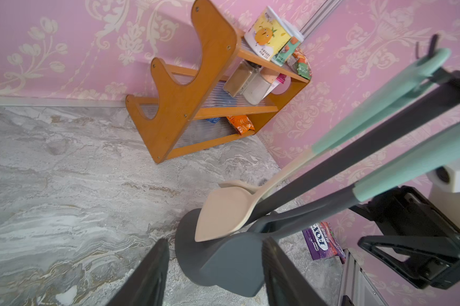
Input: Give me the side offset to the spatula at <229, 205>, measured from the fingertips. I need it in meters. Roughly is fine. Digits only. Use signs: + is right.
Output: 0.02
